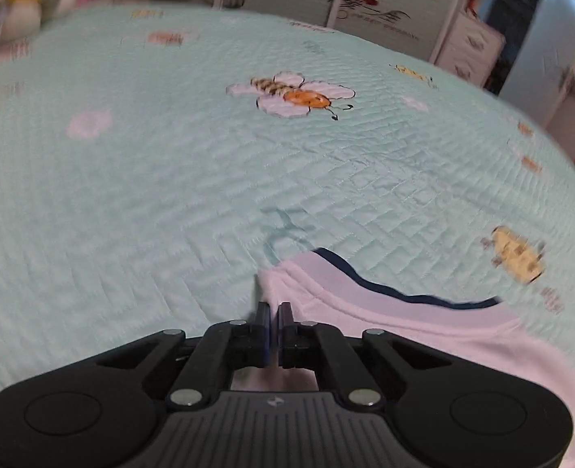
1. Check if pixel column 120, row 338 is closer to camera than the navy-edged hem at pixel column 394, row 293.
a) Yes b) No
a
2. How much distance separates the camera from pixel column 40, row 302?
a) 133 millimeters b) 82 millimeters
a
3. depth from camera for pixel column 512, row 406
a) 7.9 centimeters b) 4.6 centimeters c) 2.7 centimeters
b
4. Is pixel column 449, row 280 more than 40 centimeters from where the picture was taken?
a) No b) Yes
a
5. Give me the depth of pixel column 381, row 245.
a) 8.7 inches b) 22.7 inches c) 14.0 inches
a
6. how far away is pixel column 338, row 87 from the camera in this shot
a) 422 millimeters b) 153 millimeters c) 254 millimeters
a
